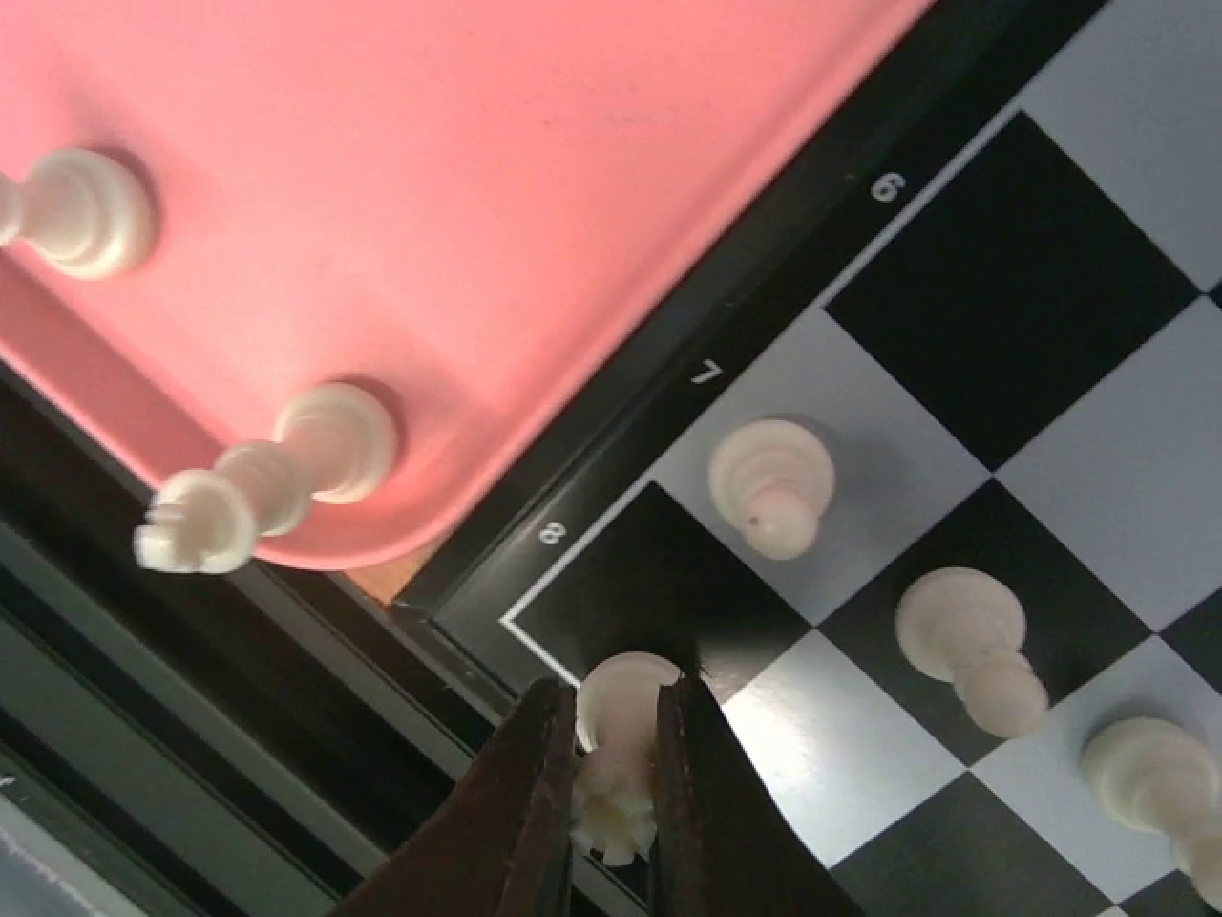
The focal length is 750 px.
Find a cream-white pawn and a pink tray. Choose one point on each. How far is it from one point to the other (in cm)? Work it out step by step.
Cream-white pawn: pixel (961, 625), depth: about 9.4 cm
Pink tray: pixel (430, 199), depth: about 11.2 cm
Offset across the image: about 9.3 cm
Depth offset = 11.2 - 9.4 = 1.8 cm
Distance = sqrt(offset across the image^2 + depth offset^2) = sqrt(9.3^2 + 1.8^2) = 9.5 cm
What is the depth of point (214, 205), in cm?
11.7
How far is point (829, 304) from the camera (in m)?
0.095
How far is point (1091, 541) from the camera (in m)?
0.098
